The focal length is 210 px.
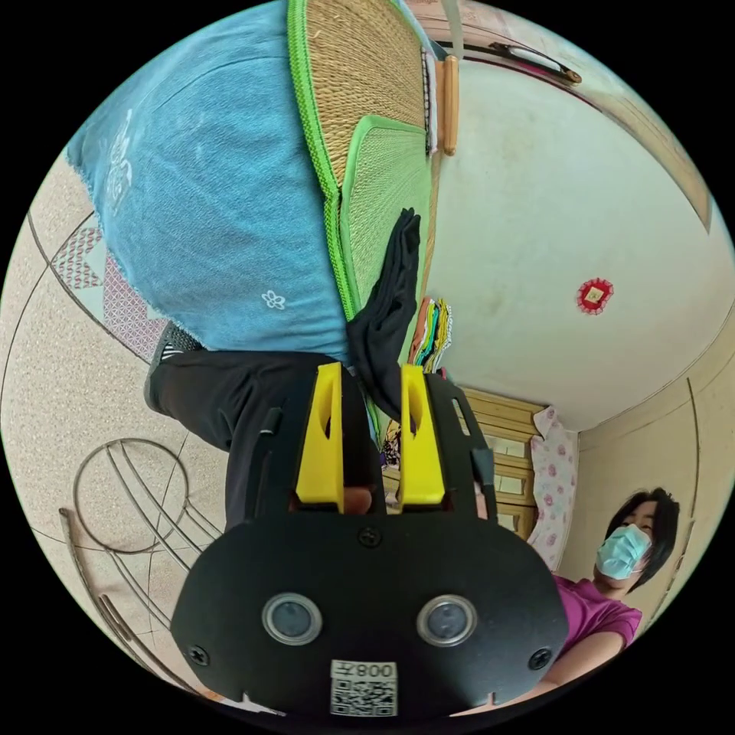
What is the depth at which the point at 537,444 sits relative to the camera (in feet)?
6.366

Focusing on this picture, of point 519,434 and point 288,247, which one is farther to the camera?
point 519,434

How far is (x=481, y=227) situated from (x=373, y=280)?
1.149 meters

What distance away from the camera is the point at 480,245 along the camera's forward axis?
1035mm

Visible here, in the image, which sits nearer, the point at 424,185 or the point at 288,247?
the point at 288,247

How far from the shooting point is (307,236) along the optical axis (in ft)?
0.458

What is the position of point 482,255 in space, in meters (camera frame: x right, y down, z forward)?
(0.679, -0.718, 1.085)

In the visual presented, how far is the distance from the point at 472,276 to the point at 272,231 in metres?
1.443

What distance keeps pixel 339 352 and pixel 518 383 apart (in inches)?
96.08

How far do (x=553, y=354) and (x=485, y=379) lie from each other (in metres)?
0.815

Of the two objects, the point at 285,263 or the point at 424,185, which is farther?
the point at 424,185

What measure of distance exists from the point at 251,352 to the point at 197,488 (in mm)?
824

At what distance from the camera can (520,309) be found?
130.0 cm

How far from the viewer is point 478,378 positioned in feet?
7.308

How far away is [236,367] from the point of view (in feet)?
0.794

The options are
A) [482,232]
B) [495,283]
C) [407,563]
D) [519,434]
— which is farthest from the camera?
[519,434]

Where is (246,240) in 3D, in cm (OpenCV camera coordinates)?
(-9.3, -10.0, 12.7)

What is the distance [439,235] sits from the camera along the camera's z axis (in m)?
1.082

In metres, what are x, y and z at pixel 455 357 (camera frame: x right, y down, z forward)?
(0.860, -0.166, 2.068)

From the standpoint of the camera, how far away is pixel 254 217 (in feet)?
0.368

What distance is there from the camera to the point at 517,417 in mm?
2145

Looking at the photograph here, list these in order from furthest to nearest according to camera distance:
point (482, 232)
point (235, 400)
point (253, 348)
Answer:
point (482, 232) → point (253, 348) → point (235, 400)

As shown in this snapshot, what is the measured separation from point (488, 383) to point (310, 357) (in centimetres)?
244.5
